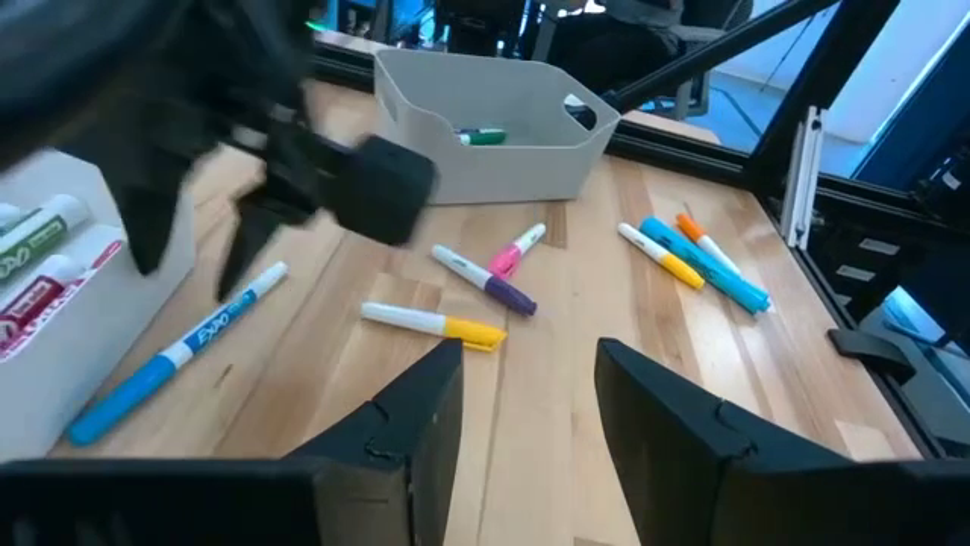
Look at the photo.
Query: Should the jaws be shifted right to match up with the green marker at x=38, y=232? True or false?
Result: False
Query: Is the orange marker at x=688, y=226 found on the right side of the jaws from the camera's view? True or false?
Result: True
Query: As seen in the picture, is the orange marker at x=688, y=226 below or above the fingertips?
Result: Above
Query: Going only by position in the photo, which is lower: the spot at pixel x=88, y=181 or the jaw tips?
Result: The jaw tips
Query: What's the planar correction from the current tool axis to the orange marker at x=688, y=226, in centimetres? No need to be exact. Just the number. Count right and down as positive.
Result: (18, 6)
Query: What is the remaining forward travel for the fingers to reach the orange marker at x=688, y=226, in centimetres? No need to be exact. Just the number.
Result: 35
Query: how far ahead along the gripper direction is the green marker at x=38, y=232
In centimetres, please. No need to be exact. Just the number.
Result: 17
